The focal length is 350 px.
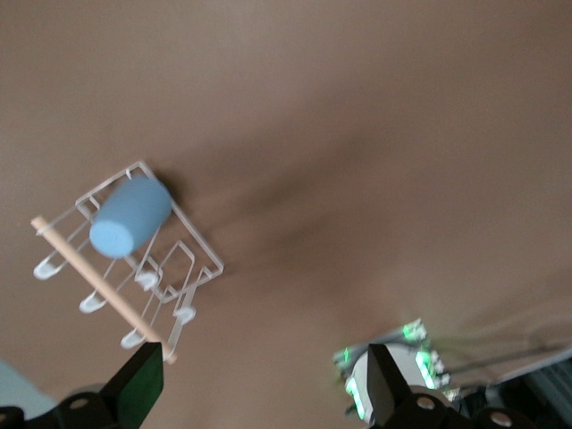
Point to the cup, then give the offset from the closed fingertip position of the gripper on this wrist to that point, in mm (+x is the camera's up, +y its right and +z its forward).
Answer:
(130,216), offset (64, -188, 267)

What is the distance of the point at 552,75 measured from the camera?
0.492 meters

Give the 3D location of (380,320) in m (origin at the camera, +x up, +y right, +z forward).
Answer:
(-0.201, 0.180, 0.681)

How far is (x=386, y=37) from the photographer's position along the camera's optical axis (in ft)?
1.519

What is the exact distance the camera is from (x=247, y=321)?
2.198ft

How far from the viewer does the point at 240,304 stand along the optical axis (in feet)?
2.135

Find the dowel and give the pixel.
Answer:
(98,290)

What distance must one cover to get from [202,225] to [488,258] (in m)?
0.513

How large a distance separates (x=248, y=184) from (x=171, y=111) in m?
0.155

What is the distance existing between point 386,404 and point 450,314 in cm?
64.2

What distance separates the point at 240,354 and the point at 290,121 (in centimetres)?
47.7

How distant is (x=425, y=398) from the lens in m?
0.105

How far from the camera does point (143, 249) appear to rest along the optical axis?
0.592 meters

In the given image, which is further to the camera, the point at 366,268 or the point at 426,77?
the point at 366,268

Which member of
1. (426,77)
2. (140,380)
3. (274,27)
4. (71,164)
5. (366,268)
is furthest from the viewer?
(366,268)

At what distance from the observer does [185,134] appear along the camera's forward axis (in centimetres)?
51.1

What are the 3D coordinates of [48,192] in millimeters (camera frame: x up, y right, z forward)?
(41, -379, 542)

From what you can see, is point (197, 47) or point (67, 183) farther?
point (67, 183)

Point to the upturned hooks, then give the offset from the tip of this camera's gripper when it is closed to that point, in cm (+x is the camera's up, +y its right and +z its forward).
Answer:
(147, 279), offset (-1.5, -16.9, 27.4)

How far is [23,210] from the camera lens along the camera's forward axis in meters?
0.554
